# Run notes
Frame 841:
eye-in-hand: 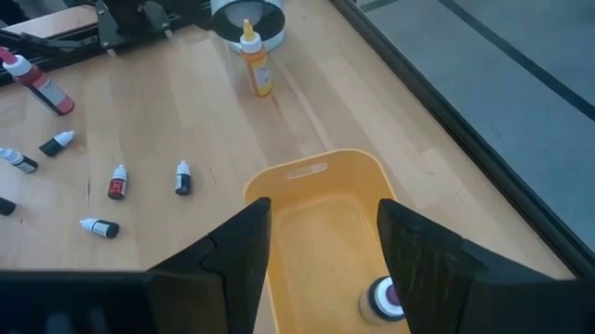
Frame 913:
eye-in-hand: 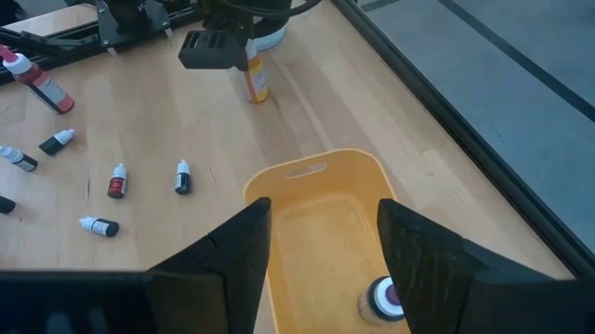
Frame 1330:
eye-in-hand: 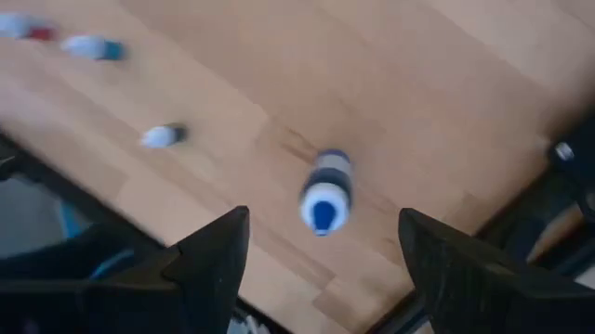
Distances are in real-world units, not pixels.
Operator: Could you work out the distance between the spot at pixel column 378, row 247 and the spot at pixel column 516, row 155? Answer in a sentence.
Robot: The spot at pixel column 378, row 247 and the spot at pixel column 516, row 155 sit about 14.1 cm from each other.
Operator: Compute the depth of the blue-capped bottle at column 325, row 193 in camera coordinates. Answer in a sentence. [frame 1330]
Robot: Looking through the camera, the blue-capped bottle at column 325, row 193 is about 18.0 cm away.
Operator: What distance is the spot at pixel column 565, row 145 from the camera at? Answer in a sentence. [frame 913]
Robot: The spot at pixel column 565, row 145 is at a depth of 136.0 cm.
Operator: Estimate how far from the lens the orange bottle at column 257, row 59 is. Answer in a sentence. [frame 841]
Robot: From the lens, the orange bottle at column 257, row 59 is about 41.2 cm away.
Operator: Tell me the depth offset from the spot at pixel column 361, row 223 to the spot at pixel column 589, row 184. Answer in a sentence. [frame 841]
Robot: The depth gap between the spot at pixel column 361, row 223 and the farther spot at pixel column 589, row 184 is 90.5 cm.
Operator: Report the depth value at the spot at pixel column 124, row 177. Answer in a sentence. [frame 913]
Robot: The distance from the camera to the spot at pixel column 124, row 177 is 40.2 cm.
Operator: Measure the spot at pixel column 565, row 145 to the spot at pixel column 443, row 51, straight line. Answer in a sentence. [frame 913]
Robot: The spot at pixel column 565, row 145 and the spot at pixel column 443, row 51 sit about 77.8 cm from each other.
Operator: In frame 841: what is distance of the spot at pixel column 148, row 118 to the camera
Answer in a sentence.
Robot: Relative to the camera, the spot at pixel column 148, row 118 sits at a depth of 46.7 cm.
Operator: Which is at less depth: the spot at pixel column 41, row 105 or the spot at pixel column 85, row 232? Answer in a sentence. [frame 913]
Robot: Comparing the spot at pixel column 41, row 105 and the spot at pixel column 85, row 232, the smaller distance from the camera belongs to the spot at pixel column 85, row 232.
